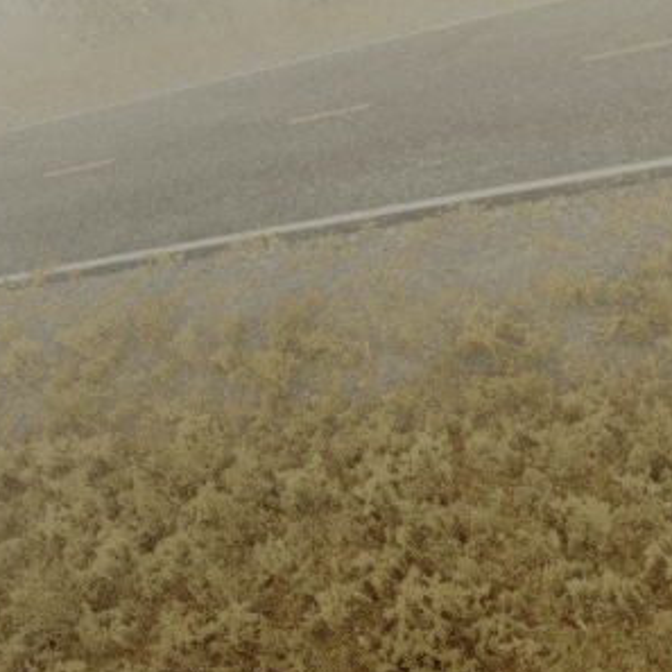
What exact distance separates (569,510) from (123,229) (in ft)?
31.8

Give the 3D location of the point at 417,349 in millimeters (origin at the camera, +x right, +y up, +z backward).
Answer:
(1063, -131, -9104)

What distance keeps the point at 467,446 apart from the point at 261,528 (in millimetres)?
2365

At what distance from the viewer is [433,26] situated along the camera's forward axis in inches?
654

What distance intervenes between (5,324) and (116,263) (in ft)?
6.47

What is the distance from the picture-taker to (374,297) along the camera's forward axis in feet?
31.9

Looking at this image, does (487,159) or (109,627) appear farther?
(487,159)

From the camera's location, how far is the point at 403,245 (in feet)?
35.0

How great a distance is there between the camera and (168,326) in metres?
10.9

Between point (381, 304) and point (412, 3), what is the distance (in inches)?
467

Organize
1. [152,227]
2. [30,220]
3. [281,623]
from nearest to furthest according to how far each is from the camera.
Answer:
[281,623] → [152,227] → [30,220]

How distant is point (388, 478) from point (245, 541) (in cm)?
186

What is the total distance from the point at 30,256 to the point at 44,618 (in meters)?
8.02

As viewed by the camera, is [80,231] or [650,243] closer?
[650,243]

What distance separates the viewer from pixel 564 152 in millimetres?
10730

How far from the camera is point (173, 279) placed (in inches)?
480

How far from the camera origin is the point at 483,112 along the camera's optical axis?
40.4ft

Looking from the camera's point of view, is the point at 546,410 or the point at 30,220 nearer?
the point at 546,410

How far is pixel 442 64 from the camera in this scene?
1429 centimetres

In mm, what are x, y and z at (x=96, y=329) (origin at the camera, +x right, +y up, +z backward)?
(-3446, 167, -11032)

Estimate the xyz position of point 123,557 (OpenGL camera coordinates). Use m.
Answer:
(-2.26, -2.36, -8.43)

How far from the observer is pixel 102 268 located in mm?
13000

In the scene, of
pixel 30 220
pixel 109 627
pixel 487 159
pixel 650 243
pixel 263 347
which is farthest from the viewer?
pixel 30 220
